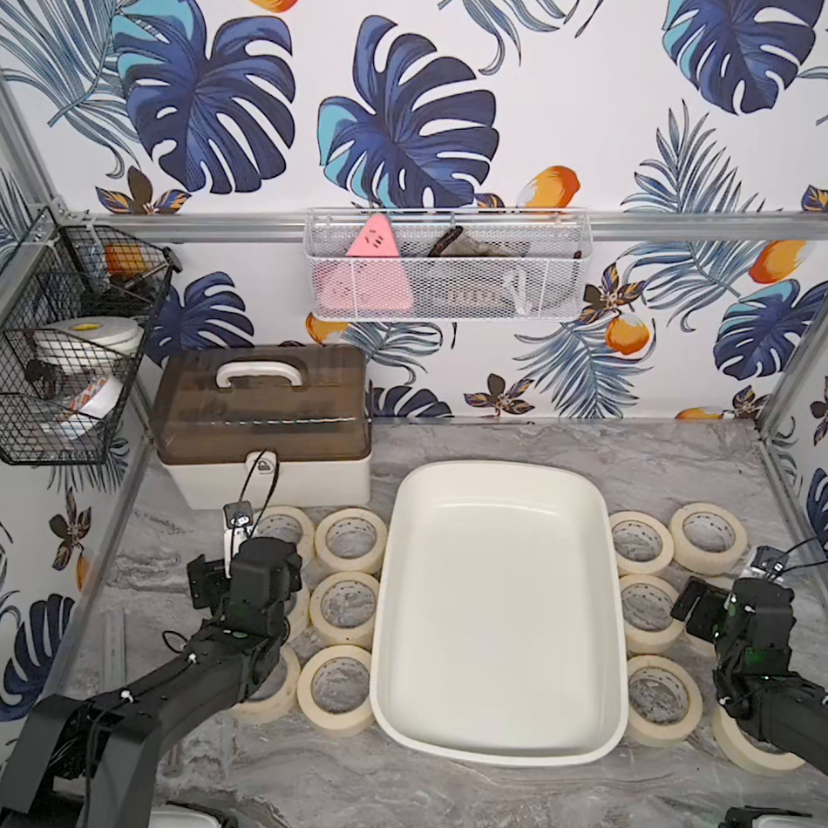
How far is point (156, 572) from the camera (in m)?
1.03
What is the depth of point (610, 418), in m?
1.27
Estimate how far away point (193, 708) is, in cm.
56.0
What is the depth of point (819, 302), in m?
1.06
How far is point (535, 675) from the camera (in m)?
0.91
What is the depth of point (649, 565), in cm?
100.6
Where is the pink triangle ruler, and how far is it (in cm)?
(371, 281), 88.6 cm
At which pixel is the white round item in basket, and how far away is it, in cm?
(82, 344), 80.4 cm
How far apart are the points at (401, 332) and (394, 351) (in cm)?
4.5
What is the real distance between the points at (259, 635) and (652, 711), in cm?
54.9
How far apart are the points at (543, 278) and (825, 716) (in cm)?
61.1
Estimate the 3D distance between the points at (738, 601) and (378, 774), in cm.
49.0
